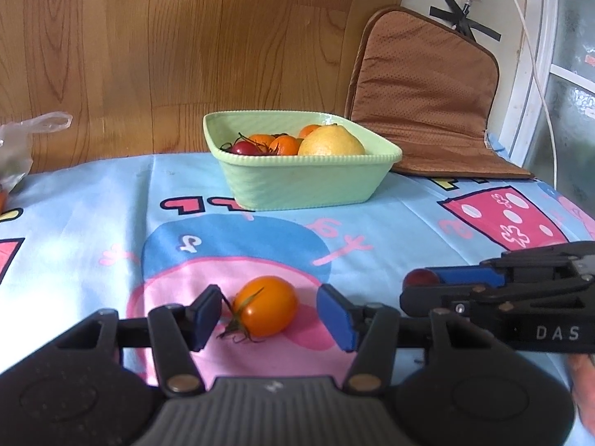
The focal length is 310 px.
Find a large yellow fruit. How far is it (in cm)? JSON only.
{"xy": [333, 139], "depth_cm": 25.6}
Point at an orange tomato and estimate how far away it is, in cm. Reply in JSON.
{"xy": [265, 306], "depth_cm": 14.3}
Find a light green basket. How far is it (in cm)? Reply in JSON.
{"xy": [262, 183], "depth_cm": 23.1}
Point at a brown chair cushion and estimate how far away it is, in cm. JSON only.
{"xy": [422, 88], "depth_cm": 43.5}
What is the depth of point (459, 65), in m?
0.427
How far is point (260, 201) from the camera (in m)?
0.247
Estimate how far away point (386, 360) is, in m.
0.067
